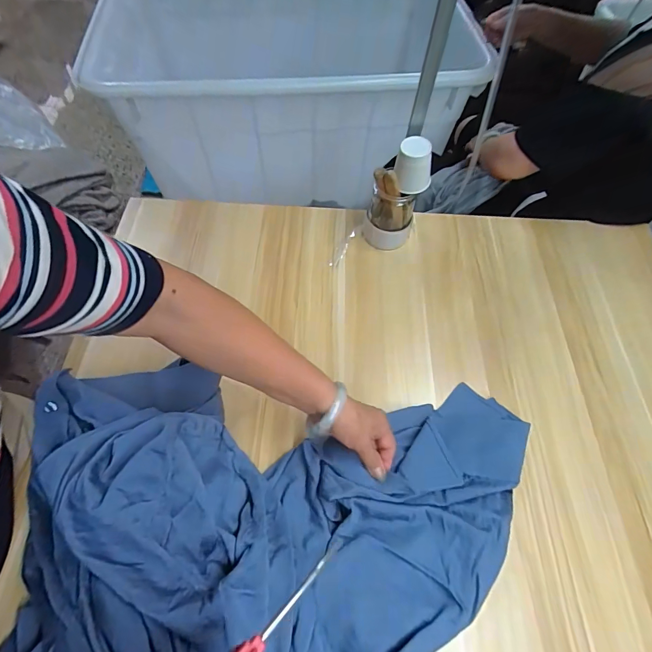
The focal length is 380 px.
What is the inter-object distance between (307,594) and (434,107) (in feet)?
3.384

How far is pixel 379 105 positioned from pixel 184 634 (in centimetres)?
99.6

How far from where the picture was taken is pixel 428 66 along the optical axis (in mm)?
529

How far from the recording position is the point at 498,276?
662mm

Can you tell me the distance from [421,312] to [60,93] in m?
2.596

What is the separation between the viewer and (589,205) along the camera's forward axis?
2.377 feet

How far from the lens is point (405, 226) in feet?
2.133

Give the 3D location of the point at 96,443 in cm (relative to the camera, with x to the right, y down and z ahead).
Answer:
(-25.7, 13.1, 42.3)

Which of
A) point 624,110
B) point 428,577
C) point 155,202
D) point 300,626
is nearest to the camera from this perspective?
point 300,626

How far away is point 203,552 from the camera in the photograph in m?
0.378

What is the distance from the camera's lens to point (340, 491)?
17.42 inches

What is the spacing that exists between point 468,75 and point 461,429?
828 millimetres

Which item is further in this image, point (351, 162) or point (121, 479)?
point (351, 162)

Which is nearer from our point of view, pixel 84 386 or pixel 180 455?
pixel 180 455

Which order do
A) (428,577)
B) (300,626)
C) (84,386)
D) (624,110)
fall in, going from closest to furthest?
(300,626) → (428,577) → (84,386) → (624,110)

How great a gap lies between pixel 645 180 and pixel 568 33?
1.839ft

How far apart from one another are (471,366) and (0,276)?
2.084 ft

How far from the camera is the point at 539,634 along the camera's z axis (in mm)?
420

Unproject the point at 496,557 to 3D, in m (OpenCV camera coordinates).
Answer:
(0.195, 0.265, 0.431)

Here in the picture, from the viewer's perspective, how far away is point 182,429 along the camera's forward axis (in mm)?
431

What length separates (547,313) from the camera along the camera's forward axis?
2.024 feet

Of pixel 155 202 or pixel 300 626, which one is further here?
pixel 155 202

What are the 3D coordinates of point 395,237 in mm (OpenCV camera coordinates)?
(121, -154, 658)
